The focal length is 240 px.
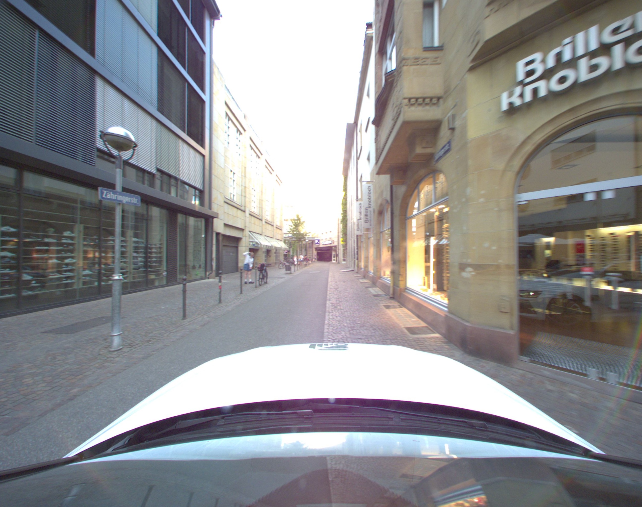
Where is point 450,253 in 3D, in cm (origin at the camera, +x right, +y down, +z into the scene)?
(213, 2, 411)

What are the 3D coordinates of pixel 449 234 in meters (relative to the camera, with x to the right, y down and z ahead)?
(2.13, -0.29, 4.13)

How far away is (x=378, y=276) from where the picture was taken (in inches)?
444

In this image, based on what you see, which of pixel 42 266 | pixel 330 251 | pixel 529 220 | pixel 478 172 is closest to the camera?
pixel 478 172

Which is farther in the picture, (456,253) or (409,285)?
(409,285)

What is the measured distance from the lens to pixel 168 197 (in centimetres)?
1050

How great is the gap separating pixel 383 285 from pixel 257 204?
65.6 feet

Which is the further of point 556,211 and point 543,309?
point 556,211

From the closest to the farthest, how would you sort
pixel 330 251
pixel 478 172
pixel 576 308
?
pixel 478 172, pixel 576 308, pixel 330 251

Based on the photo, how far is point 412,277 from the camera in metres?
7.40

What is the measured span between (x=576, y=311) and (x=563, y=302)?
0.67 metres

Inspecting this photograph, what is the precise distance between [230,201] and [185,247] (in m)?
5.38

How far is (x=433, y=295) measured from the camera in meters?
5.42

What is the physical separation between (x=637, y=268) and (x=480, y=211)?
1.63m

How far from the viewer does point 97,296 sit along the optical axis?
8.03 m

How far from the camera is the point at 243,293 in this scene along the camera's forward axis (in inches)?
387

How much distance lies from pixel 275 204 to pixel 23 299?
27.6 metres

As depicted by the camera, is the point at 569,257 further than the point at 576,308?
Yes

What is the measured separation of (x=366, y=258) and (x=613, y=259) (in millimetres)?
10084

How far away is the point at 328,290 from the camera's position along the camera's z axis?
10356mm

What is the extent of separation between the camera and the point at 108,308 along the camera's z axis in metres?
6.92

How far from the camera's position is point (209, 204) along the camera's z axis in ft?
49.5

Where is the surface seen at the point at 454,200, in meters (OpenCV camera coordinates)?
(2.13, -0.85, 3.98)
